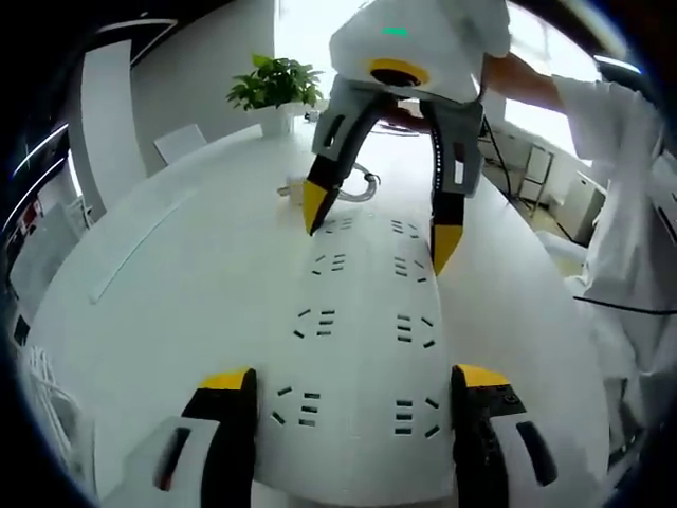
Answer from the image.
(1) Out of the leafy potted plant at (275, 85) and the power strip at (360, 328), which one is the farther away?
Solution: leafy potted plant
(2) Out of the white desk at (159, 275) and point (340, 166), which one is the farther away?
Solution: white desk at (159, 275)
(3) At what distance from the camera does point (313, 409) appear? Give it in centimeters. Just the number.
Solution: 8.2
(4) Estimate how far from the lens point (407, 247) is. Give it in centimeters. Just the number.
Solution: 16.0
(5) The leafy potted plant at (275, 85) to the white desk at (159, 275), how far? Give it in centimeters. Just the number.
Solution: 73.8
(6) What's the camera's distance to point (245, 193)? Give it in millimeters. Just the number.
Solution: 311
